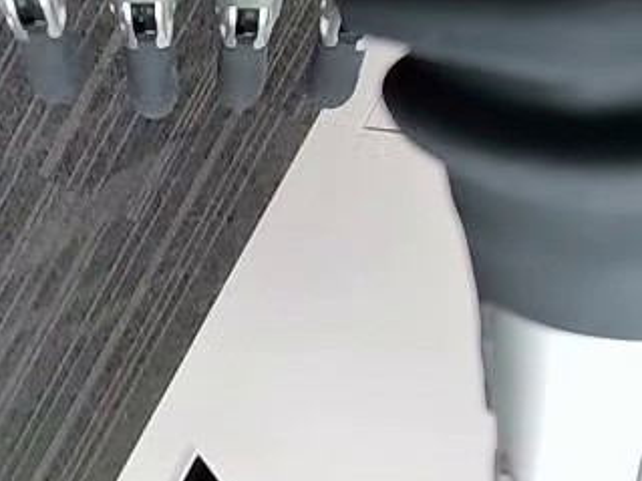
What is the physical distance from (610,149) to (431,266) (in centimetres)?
53.8

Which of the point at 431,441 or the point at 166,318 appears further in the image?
the point at 166,318

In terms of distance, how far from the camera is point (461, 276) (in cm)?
56.3

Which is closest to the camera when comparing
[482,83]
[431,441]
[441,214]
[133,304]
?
[482,83]

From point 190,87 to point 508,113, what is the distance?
0.654m

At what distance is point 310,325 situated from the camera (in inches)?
26.55

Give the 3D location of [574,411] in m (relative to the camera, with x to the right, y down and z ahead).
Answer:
(0.027, 0.019, 0.074)

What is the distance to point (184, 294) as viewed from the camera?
2.419 ft

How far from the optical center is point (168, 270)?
718 mm

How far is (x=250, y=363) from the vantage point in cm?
71.8

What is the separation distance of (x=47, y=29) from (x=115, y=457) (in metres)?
0.710

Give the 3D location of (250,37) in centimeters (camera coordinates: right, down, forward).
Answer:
(-1.7, -5.0, 15.2)

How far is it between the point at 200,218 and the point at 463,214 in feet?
2.198

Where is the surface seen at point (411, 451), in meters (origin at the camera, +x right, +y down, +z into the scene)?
(0.070, 0.168, 0.520)

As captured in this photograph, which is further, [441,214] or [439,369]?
[441,214]

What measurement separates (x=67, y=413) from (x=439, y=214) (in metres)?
0.464

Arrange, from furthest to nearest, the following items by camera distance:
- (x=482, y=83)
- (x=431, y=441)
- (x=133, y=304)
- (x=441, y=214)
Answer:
(x=133, y=304), (x=441, y=214), (x=431, y=441), (x=482, y=83)

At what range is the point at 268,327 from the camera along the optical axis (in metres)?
0.725

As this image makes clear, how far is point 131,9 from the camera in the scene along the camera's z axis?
0.150m

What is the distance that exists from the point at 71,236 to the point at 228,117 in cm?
22.1

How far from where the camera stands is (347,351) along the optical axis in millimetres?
618

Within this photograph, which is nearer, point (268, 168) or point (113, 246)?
point (113, 246)

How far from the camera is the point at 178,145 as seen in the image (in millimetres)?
686
